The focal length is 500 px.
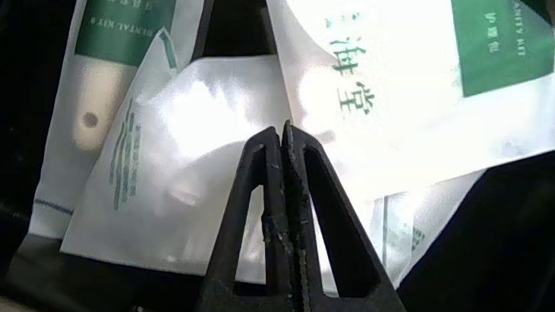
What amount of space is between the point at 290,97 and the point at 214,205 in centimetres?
3.6

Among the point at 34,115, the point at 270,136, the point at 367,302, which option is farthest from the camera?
the point at 34,115

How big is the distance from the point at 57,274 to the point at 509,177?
14.1 cm

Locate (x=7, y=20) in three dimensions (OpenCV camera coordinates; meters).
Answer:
(-0.087, -0.044, 0.154)

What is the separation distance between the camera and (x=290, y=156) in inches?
4.67

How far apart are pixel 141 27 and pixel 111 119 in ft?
0.094

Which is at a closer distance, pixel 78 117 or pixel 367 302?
pixel 367 302

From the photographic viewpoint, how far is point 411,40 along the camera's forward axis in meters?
0.132

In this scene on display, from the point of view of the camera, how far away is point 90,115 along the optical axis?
145 millimetres

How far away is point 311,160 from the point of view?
119 millimetres

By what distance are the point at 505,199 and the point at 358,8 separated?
0.264 ft

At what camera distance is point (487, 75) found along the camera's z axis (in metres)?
0.136

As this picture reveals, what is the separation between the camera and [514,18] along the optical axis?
0.438 ft

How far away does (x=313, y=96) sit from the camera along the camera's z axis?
0.442 feet

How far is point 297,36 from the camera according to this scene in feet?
0.429

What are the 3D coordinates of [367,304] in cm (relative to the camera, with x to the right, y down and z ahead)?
(1.4, 2.4, 8.0)

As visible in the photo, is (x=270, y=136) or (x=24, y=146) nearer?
(x=270, y=136)

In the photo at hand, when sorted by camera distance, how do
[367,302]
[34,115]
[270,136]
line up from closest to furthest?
[367,302] → [270,136] → [34,115]

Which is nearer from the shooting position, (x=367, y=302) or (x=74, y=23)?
(x=367, y=302)

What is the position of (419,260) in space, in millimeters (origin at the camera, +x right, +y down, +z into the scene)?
(43, 32, 155)

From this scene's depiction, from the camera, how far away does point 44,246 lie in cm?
14.8

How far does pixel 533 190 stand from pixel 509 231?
0.015 m

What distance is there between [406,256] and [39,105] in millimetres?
126
